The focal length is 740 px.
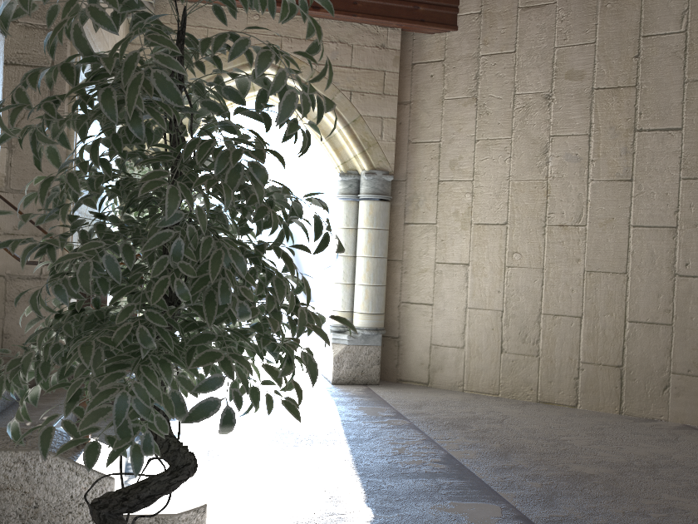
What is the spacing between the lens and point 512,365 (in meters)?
5.68

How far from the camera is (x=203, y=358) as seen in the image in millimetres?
1346

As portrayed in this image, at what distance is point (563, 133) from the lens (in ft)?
18.1

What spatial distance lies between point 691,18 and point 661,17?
0.66 feet

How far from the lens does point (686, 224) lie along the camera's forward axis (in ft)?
16.4

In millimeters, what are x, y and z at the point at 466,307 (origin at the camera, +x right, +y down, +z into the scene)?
(952, 367, 5917)

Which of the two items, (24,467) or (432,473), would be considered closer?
(24,467)

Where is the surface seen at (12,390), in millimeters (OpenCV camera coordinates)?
(-728, 279, 1618)

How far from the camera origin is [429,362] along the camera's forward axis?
6.09 metres

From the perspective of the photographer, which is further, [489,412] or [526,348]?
[526,348]

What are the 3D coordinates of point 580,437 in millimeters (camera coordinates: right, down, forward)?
(1407, 1068, 4392)

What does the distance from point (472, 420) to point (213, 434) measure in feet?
5.62

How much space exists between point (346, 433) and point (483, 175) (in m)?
2.60

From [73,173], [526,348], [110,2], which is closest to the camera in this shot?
[110,2]

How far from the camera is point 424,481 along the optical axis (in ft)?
11.0

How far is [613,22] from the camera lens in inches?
211

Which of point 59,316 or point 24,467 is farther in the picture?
point 24,467

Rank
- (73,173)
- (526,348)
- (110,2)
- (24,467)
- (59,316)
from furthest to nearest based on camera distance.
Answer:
(526,348) > (24,467) > (59,316) > (73,173) > (110,2)

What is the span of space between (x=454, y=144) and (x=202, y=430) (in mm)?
3369

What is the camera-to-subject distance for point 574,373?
5406 millimetres

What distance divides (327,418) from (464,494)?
5.25 ft

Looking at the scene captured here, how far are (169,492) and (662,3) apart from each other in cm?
501

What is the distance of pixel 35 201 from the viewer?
1555 millimetres
